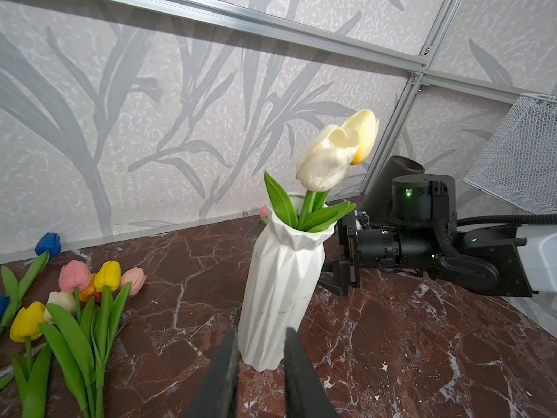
<question>What distance separates pixel x=398, y=60 from the camera? I need it in centimetres. Number only.</question>
<answer>61.5</answer>
<question>Is pixel x=491, y=184 nearer the camera than pixel x=39, y=353, or is it the reverse?</question>
<answer>pixel x=39, y=353</answer>
<question>How much more depth does pixel x=393, y=132 have than pixel x=300, y=123? I need it in centimetres. Number only.</question>
<answer>17.7</answer>
